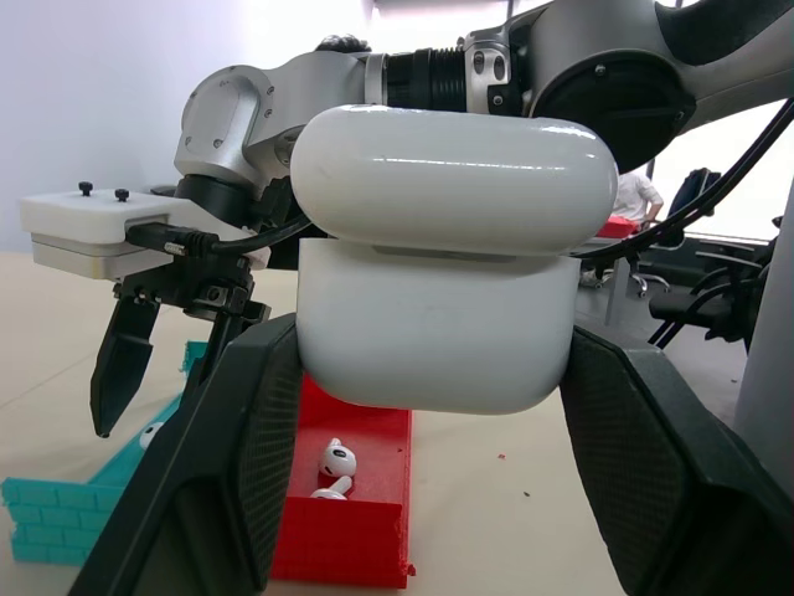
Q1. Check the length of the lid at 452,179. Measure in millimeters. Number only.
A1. 50

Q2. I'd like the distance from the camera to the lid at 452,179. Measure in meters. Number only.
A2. 0.072

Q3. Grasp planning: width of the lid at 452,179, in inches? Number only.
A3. 0.9

